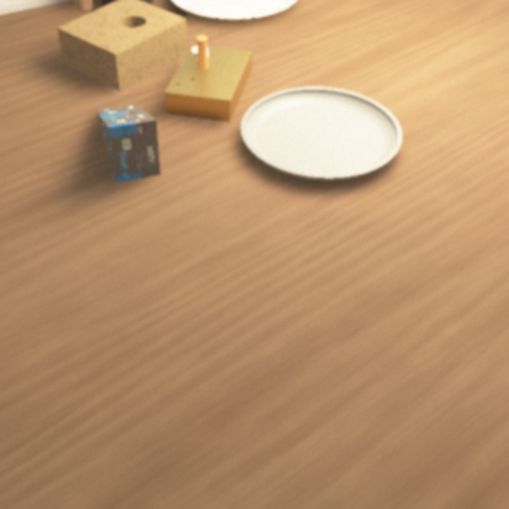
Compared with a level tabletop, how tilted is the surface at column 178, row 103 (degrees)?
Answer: 90 degrees
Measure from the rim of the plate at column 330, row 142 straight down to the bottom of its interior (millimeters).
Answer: 11 mm
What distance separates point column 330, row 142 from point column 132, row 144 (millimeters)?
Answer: 203 mm
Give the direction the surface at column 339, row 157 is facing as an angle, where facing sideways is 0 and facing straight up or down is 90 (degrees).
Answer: 90 degrees
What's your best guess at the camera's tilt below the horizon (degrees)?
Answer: 44 degrees
